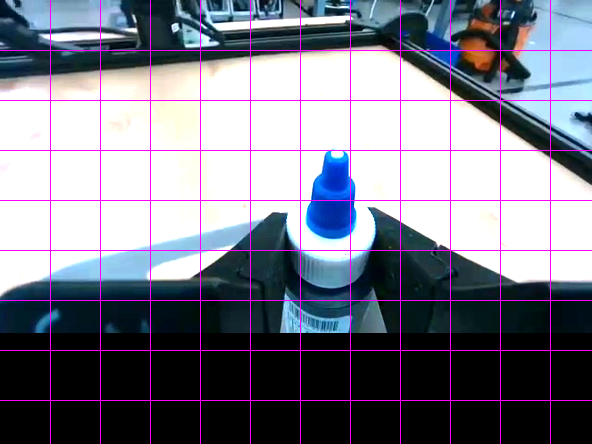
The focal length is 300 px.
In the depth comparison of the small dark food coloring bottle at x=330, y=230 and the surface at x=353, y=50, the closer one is the small dark food coloring bottle at x=330, y=230.
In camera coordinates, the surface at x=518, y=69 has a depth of 231.1 centimeters.
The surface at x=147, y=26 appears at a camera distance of 40.7 centimeters.
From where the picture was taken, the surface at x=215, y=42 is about 44.5 centimeters away.
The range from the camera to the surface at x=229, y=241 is 20.6 centimeters.
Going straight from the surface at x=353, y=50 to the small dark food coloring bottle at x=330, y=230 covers 47.3 centimeters.
